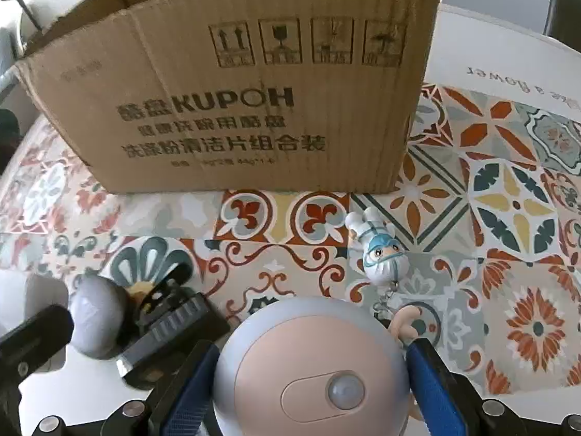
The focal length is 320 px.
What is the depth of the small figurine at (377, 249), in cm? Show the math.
True size ≈ 2.3 cm
Edge pixels: (361, 257), (398, 240)
Size in the image = √((398 - 361)² + (257 - 240)²) = 41 px
Depth = focal length · true size / size in the image = 320 · 2.3 / 41 = 18.0 cm
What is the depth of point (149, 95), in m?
0.133
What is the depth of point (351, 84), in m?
0.129
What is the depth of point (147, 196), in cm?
23.0
